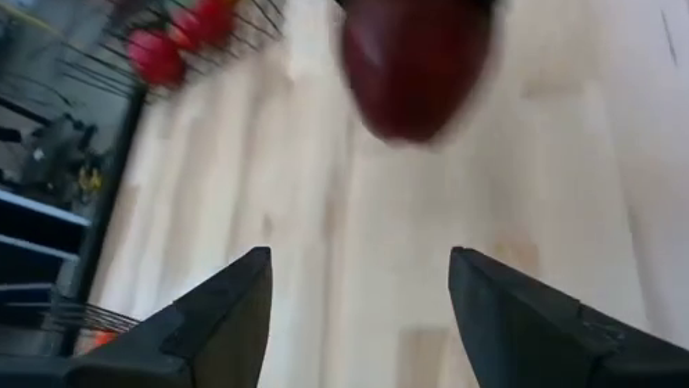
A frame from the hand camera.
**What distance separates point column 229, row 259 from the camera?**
In camera coordinates, point column 229, row 259 has a depth of 397 millimeters.

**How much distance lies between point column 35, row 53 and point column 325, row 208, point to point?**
Measured in 3D, the distance from point column 35, row 53 to point column 325, row 208 is 5287 millimeters.

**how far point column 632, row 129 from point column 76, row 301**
As the crow flies, point column 632, row 129 to point column 76, row 301 is 559 millimeters.

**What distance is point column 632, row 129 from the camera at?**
Point column 632, row 129 appears at a camera distance of 250 millimeters.

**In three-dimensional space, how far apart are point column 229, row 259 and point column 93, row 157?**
The Euclidean distance from point column 229, row 259 to point column 93, row 157 measures 2863 millimeters.

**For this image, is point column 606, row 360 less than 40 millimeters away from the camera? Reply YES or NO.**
NO

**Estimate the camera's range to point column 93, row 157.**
Seen from the camera, point column 93, row 157 lies at a depth of 2806 millimeters.

